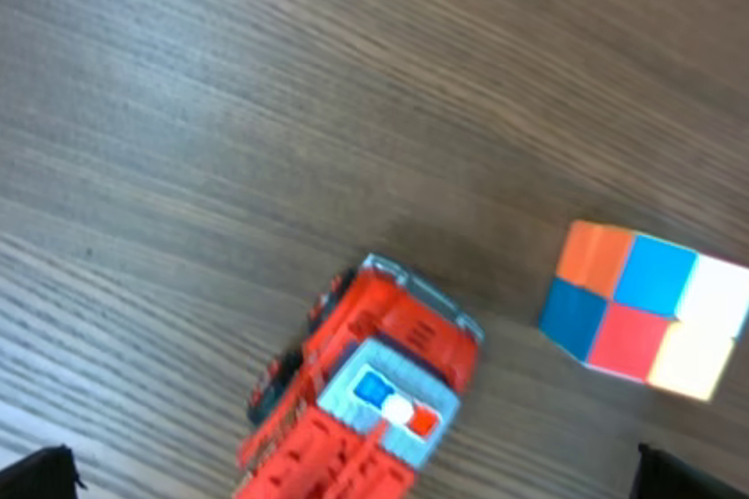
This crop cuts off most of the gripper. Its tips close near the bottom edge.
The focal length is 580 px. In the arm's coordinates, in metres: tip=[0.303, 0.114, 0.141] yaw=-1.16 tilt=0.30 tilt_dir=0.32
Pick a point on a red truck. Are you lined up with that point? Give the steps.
Red truck: at (353, 401)
Spot straight below the gripper: (346, 320)
Error right in the picture ≈ 0.002 m
Error up in the picture ≈ -0.020 m
Picture right, in the arm's axes = (cos(yaw), sin(yaw)) = (cos(-1.16), sin(-1.16)) = (0.399, -0.917)
Picture up, in the arm's axes = (-sin(yaw), cos(yaw)) = (0.917, 0.399)
Move = error right · picture right + error up · picture up = 0.002 · (0.399, -0.917) + (-0.020) · (0.917, 0.399) = (-0.018, -0.010) m
Target = tip + move = (0.303, 0.114) + (-0.018, -0.010) = (0.285, 0.104) m
Length of the move = √((-0.018)² + (-0.010)²) = 0.021 m
Lined up (within 0.02 m)? 0.021 ≥ 0.02, so no
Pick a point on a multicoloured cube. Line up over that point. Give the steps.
Multicoloured cube: at (648, 300)
Spot straight below the gripper: (346, 320)
Error right in the picture ≈ 0.104 m
Error up in the picture ≈ 0.007 m
Picture right, in the arm's axes = (cos(yaw), sin(yaw)) = (cos(-1.16), sin(-1.16)) = (0.399, -0.917)
Picture up, in the arm's axes = (-sin(yaw), cos(yaw)) = (0.917, 0.399)
Move = error right · picture right + error up · picture up = 0.104 · (0.399, -0.917) + 0.007 · (0.917, 0.399) = (0.048, -0.093) m
Target = tip + move = (0.303, 0.114) + (0.048, -0.093) = (0.351, 0.021) m
Length of the move = √(0.048² + (-0.093)²) = 0.105 m
Lined up before the move (within 0.02 m)? 0.105 ≥ 0.02, so no
